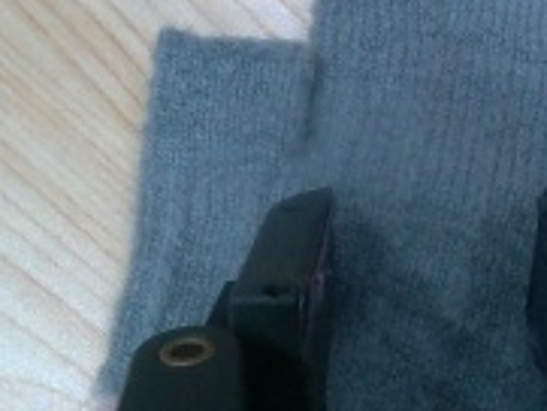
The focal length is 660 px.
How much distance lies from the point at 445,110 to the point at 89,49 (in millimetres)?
74

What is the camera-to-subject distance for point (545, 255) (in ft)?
0.288

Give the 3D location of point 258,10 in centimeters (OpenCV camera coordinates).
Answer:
(-0.3, -4.0, 13.7)

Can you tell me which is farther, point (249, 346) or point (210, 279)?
point (210, 279)

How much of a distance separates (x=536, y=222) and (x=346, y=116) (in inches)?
1.42

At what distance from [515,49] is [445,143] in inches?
0.96

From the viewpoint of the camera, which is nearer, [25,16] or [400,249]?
[400,249]

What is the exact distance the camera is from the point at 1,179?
132 mm

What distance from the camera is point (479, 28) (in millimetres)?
112

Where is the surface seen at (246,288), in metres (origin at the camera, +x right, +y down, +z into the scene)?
(-0.003, 0.009, 0.072)

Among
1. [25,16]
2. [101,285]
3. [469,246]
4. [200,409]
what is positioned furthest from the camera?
[25,16]

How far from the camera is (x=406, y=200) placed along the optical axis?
0.329 feet

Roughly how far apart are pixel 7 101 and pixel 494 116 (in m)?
0.093

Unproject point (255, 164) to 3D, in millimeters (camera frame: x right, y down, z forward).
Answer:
(-3, -7, 123)

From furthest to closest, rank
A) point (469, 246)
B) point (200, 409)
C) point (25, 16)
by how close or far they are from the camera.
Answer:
1. point (25, 16)
2. point (469, 246)
3. point (200, 409)

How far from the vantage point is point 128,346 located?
118mm

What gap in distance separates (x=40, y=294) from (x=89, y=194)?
20 mm

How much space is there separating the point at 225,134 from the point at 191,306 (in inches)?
1.33

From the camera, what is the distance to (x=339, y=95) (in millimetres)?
114

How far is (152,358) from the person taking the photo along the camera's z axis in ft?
0.224

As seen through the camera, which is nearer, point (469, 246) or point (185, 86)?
point (469, 246)

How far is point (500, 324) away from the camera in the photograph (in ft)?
0.310

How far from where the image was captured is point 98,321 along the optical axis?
0.120m
